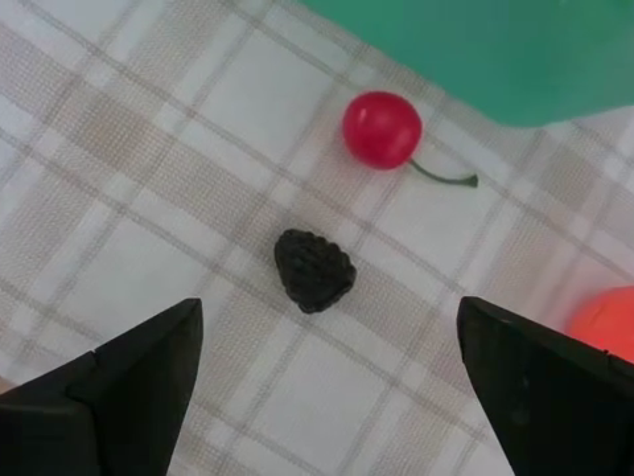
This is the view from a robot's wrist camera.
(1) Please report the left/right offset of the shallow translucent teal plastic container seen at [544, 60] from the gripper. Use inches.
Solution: right: 2.4 inches
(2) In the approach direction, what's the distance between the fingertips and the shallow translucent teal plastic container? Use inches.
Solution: 1.0 inches
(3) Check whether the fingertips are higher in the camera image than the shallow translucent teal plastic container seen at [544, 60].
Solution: no
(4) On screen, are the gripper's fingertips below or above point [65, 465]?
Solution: above
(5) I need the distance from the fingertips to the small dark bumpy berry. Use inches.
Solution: 0.9 inches
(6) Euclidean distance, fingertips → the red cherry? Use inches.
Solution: 2.5 inches
